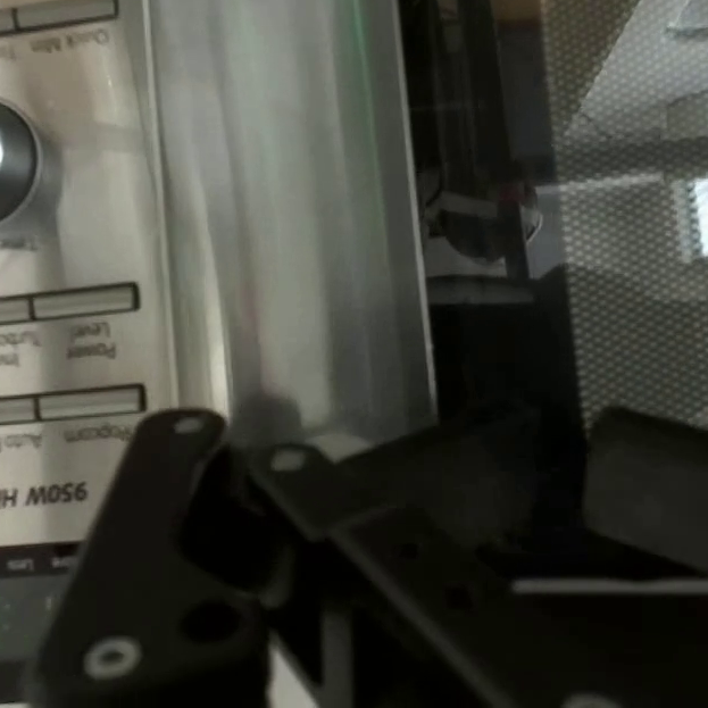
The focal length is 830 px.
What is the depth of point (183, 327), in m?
0.165
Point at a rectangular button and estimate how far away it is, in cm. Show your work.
Position in the image: (103, 402)
Endpoints: (39, 409), (143, 399)
Size in the image = √((143 − 39)² + (409 − 399)²) = 104 px
Real size ≈ 2.2 cm
Distance = focal length × real size ÷ size in the image = 830 × 2.2 ÷ 104 = 17.6 cm
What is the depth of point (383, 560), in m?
0.092
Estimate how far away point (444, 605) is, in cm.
8.4
